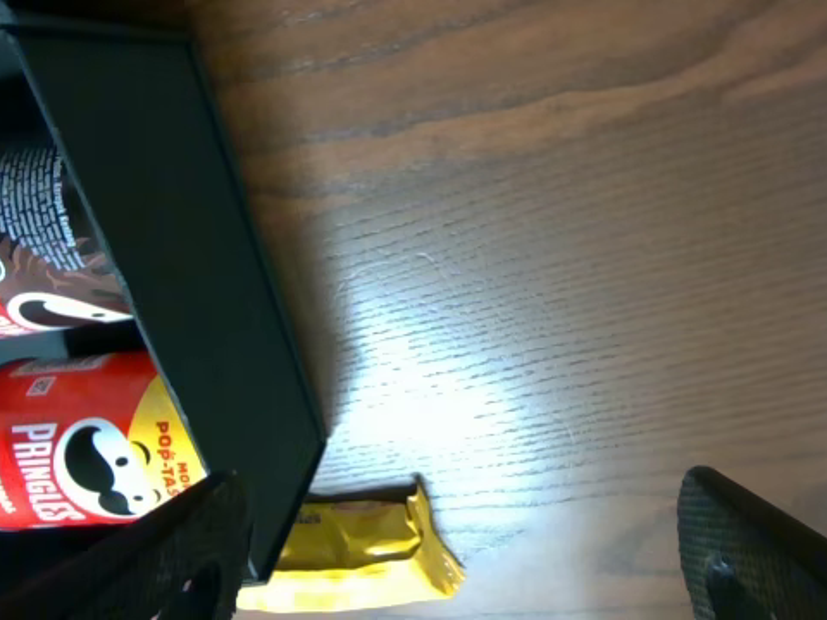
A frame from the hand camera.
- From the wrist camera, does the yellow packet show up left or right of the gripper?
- Left
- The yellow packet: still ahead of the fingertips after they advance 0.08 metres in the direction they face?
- Yes
